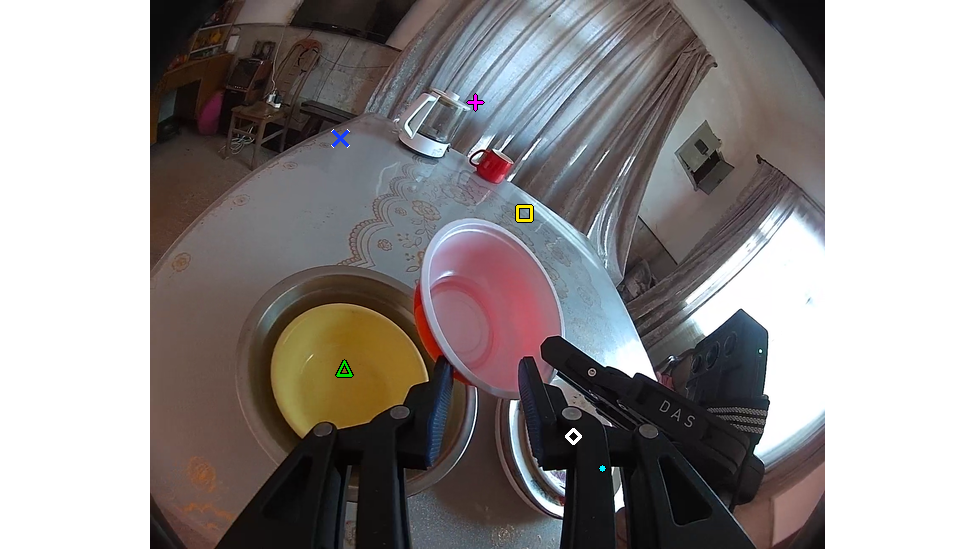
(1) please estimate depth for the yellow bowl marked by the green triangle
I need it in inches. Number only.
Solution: 7
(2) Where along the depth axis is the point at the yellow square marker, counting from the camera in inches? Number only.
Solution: 28
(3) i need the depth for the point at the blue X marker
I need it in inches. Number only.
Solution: 16
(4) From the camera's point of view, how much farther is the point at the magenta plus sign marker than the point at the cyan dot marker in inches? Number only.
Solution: 54
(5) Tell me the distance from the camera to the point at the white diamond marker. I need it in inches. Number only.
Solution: 3
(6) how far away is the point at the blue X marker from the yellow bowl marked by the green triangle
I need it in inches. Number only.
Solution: 19
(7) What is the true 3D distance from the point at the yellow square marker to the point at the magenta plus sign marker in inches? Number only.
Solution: 51
